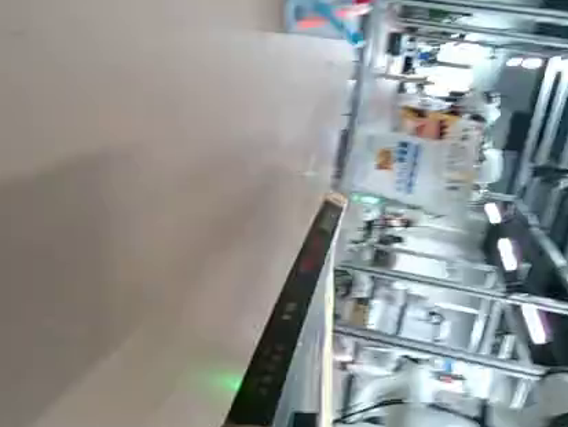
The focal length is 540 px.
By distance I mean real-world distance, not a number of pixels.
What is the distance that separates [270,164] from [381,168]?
0.483 meters

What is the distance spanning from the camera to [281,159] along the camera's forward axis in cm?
99.9

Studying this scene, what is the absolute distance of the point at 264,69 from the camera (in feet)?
2.635

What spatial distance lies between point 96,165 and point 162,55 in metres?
0.132

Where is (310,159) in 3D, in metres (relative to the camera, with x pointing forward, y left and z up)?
(1.283, -0.063, 0.126)

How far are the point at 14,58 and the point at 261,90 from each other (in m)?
0.512

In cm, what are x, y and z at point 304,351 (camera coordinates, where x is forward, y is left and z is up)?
(15.7, -0.6, -4.1)

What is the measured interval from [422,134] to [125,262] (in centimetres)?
106.6

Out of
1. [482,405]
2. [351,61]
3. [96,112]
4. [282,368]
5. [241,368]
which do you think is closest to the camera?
[282,368]

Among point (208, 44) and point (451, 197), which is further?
point (451, 197)

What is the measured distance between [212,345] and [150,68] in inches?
17.53

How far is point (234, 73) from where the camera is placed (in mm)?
681

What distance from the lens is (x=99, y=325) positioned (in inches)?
17.92

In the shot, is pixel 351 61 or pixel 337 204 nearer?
pixel 337 204

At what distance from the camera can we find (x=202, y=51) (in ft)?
1.888

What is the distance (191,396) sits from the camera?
0.729 m

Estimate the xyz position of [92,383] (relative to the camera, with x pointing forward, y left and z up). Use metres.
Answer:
(0.456, 0.167, -0.148)

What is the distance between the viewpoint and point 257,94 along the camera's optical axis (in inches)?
30.91

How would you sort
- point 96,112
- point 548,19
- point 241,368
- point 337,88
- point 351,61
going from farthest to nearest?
point 548,19, point 351,61, point 337,88, point 241,368, point 96,112

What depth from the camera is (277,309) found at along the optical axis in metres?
0.165

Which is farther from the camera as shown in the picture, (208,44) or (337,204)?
(208,44)

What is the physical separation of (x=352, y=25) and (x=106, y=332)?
63.9cm

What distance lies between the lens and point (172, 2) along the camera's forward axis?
49.0 centimetres
